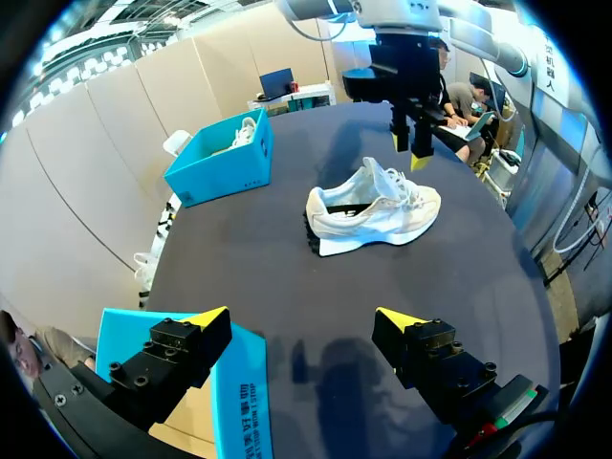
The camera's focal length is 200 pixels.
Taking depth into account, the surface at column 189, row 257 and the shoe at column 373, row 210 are 43.1 centimeters apart.
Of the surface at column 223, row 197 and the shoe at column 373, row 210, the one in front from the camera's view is the shoe at column 373, row 210.
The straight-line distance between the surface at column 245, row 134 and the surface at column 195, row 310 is 55.0 centimeters.
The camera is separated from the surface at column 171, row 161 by 207.5 centimeters.
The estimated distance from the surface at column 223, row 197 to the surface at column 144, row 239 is 157.9 centimeters.
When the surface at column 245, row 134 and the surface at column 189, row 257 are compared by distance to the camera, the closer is the surface at column 189, row 257.
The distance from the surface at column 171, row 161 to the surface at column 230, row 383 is 273.9 centimeters.
